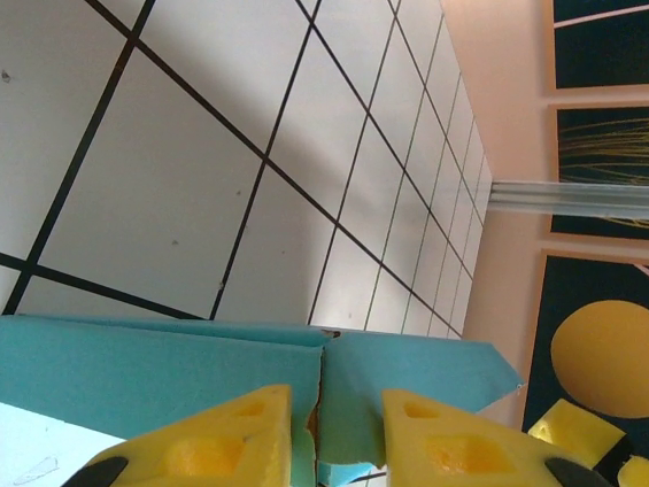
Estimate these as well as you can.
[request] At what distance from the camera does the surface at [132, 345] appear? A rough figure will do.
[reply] That's 13 centimetres.
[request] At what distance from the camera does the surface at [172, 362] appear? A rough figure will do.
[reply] That's 12 centimetres.
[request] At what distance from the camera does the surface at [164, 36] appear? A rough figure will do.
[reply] That's 20 centimetres.
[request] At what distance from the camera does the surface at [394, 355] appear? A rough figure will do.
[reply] That's 11 centimetres.
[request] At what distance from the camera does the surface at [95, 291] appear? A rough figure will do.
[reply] That's 18 centimetres.
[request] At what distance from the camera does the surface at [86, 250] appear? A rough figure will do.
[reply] That's 18 centimetres.
